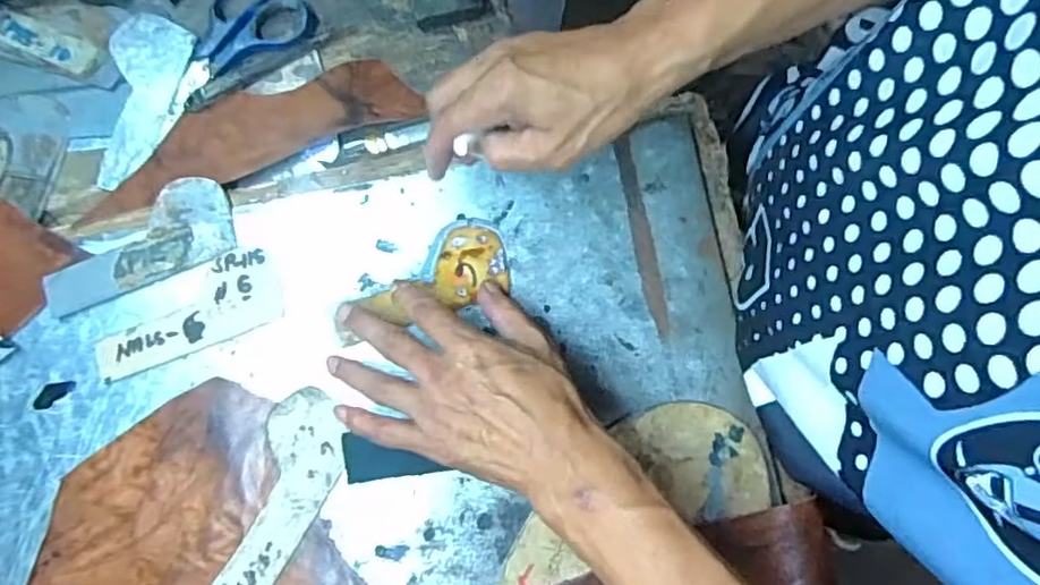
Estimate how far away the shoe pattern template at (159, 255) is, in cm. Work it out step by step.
Edge pixels: (43, 280), (232, 205)
Real size ≈ 13.5 cm
Size in the image = √((232 − 43)² + (280 − 205)²) = 203 px
Focal length ≈ 680 px
Depth = focal length × real size / size in the image = 680 × 13.5 / 203 = 45.2 cm
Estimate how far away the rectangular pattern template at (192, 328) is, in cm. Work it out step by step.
Edge pixels: (95, 352), (280, 274)
Real size ≈ 13.2 cm
Size in the image = √((280 − 95)² + (352 − 274)²) = 201 px
Depth = focal length × real size / size in the image = 680 × 13.2 / 201 = 44.7 cm
